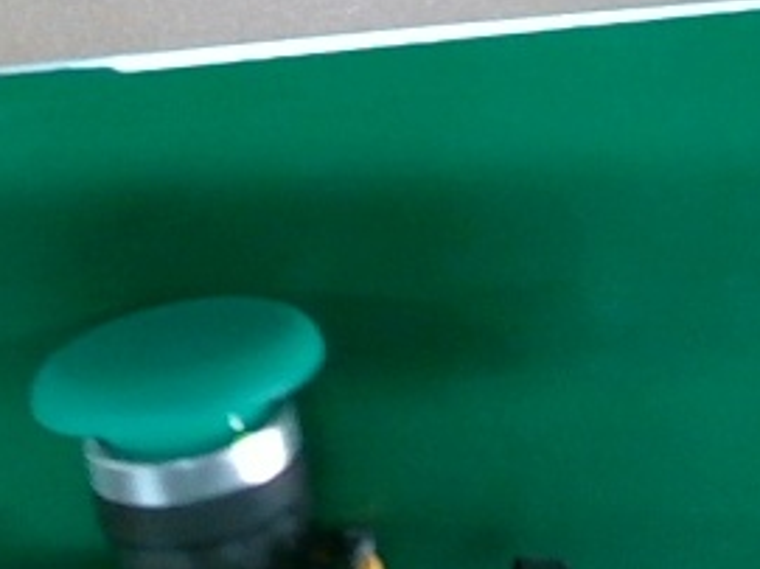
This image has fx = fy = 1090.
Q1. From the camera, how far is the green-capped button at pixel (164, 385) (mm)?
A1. 142 millimeters

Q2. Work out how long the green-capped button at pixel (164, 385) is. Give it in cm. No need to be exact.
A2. 4 centimeters

